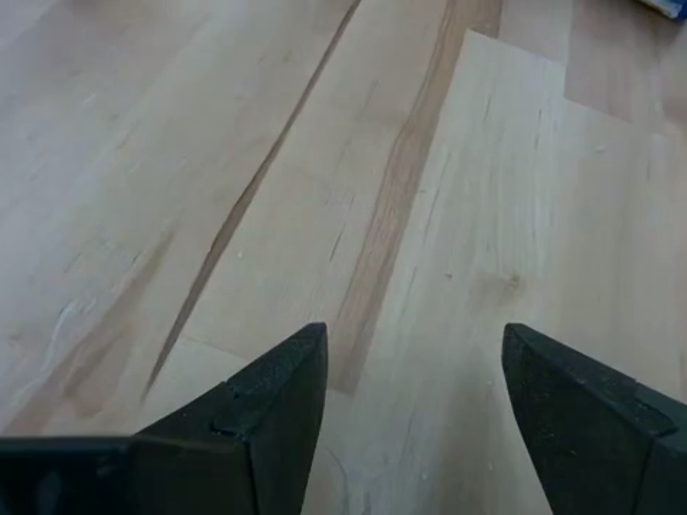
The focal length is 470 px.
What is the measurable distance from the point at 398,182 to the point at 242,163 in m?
0.05

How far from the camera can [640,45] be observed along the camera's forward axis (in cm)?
20.0

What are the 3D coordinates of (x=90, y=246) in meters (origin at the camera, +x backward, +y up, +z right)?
(-0.119, 0.003, -0.062)

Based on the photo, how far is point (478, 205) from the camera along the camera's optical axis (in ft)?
0.47

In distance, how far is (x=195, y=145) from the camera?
5.43 inches

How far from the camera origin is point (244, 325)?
11.4 cm

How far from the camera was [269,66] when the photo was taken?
158 mm

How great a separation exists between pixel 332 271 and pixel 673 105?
0.545ft

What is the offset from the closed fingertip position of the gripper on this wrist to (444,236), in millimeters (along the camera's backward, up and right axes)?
(-27, 26, 12)

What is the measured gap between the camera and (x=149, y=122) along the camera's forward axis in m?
0.14

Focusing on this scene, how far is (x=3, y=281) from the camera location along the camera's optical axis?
0.11 metres

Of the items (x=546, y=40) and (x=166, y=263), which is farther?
(x=546, y=40)

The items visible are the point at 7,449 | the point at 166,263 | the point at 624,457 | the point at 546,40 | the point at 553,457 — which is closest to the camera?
the point at 7,449

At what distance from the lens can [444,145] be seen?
0.501 ft

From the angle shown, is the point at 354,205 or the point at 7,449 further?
the point at 354,205

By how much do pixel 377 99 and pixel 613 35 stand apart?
12.7 centimetres

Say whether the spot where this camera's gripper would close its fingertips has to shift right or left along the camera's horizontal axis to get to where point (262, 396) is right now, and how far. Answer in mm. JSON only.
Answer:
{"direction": "left", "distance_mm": 30}

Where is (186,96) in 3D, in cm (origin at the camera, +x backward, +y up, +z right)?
(-14.6, 5.0, -4.8)

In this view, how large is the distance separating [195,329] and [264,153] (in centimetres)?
5.7

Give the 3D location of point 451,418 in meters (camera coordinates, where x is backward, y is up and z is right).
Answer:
(-0.110, -0.039, 0.026)

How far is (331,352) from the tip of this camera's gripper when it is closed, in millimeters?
21

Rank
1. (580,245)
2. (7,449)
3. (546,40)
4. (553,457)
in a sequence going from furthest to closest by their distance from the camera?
(546,40)
(580,245)
(553,457)
(7,449)

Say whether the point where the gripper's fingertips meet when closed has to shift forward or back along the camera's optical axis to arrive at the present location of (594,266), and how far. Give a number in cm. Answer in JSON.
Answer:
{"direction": "forward", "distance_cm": 2.9}

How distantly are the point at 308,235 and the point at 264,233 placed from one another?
1.2 centimetres

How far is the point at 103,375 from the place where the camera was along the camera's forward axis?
105mm

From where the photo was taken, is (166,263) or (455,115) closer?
(166,263)

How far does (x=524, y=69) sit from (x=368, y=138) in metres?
0.08
